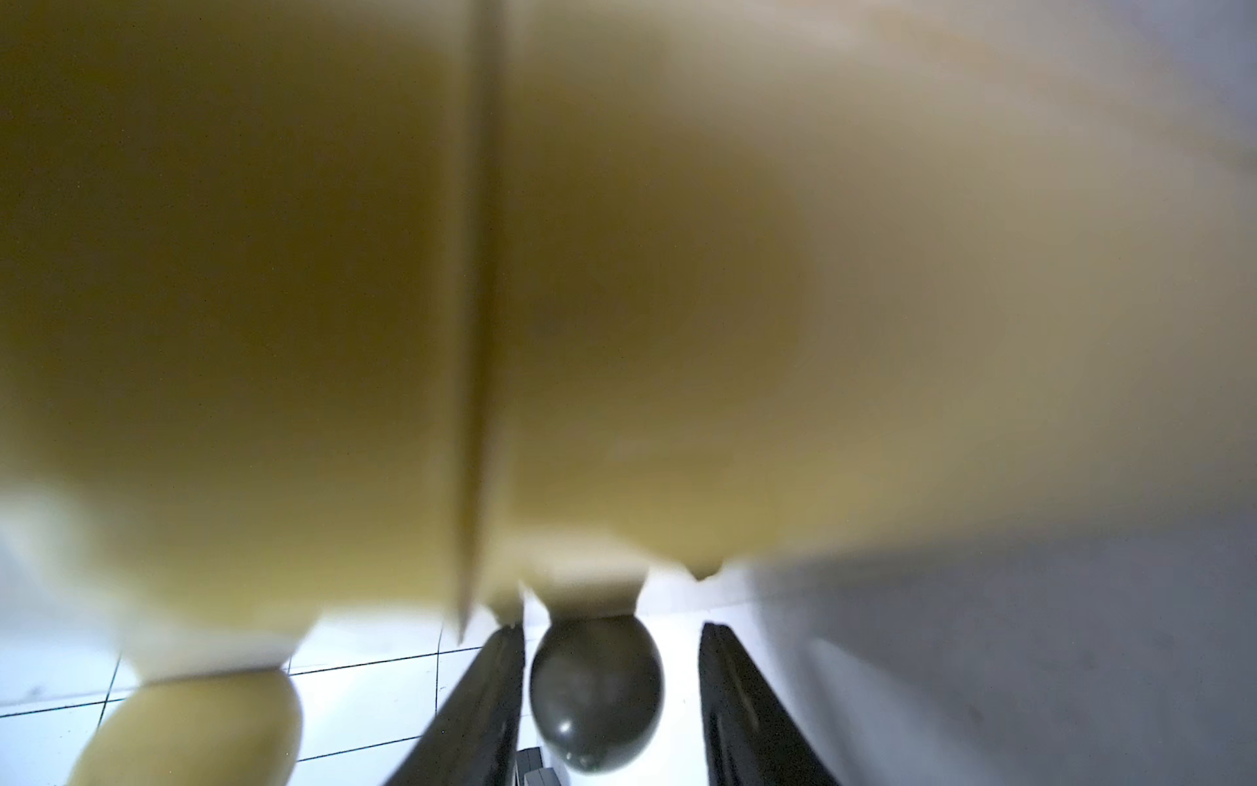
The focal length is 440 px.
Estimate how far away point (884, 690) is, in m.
0.07
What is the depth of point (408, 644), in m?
0.55
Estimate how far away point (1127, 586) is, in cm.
4.4
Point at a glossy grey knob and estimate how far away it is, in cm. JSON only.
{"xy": [594, 695], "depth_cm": 8.3}
